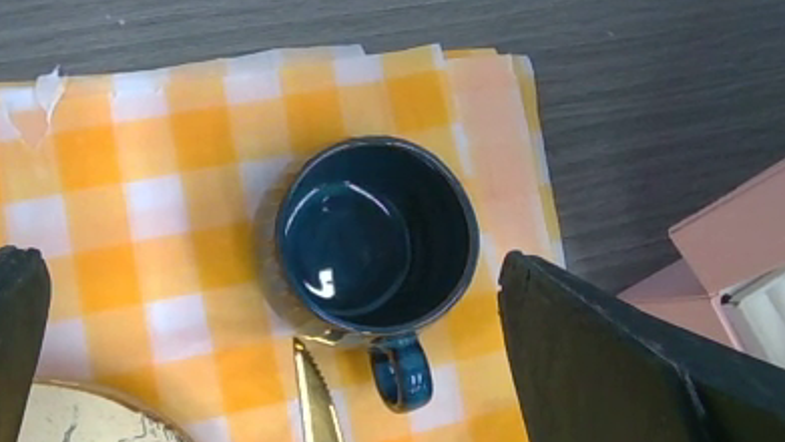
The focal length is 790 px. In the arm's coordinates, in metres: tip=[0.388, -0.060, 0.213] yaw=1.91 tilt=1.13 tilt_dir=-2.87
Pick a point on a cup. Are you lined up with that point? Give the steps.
Cup: pixel (370, 232)
Where the gripper would land, going straight down: (213, 325)
Gap right in the image ~ 0.067 m
Gap up in the image ~ 0.040 m
Image right, in the arm's axes = (cos(yaw), sin(yaw)) = (cos(1.91), sin(1.91)) = (-0.333, 0.943)
Image up, in the arm's axes = (-sin(yaw), cos(yaw)) = (-0.943, -0.333)
Move = gap right * image right + gap up * image up = 0.067 * (-0.333, 0.943) + 0.040 * (-0.943, -0.333) = (-0.060, 0.050) m
Goal = tip + move = (0.388, -0.060) + (-0.060, 0.050) = (0.328, -0.010) m
Distance to move = sqrt((-0.060)**2 + 0.050**2) = 0.078 m
Lined up (within 0.02 m)? 0.078 >= 0.02, so no
